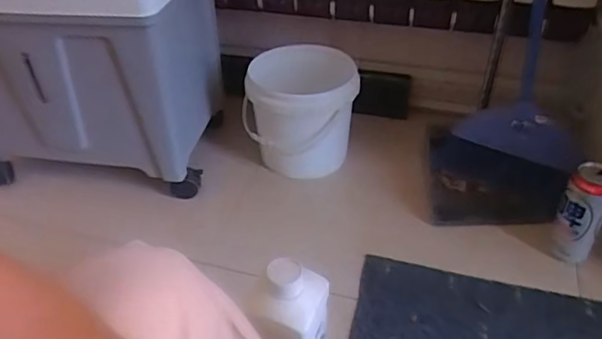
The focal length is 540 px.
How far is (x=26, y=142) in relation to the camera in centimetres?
103.1

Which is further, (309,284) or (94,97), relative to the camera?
(94,97)

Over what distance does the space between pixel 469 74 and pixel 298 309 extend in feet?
2.813

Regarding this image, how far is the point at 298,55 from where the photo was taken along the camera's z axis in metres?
1.117

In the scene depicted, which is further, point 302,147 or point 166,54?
point 166,54

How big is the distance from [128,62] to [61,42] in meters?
0.109

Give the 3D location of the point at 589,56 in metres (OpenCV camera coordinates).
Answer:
(0.539, -0.211, 1.007)

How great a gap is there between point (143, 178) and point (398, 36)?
0.615 meters

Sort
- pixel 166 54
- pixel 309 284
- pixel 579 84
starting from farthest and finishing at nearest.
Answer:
1. pixel 166 54
2. pixel 579 84
3. pixel 309 284

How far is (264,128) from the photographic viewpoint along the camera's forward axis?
1.056 metres

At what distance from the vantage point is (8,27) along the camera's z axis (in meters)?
0.845

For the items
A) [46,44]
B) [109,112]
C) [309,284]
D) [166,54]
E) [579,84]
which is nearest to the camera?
[309,284]

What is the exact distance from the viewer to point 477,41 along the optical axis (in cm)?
113.6

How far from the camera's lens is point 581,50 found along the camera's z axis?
102.0 centimetres

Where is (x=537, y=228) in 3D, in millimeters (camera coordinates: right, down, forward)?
(407, 101, 929)

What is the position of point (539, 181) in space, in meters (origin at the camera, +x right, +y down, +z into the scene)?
(0.455, 0.023, 1.030)

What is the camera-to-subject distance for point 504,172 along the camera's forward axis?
1039mm

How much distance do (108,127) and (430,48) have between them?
0.696m

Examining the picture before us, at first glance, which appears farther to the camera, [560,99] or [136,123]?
[560,99]

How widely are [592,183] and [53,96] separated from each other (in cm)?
89.9

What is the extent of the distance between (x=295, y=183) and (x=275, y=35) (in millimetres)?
394

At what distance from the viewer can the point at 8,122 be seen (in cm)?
99.7

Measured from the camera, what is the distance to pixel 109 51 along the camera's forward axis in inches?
33.88
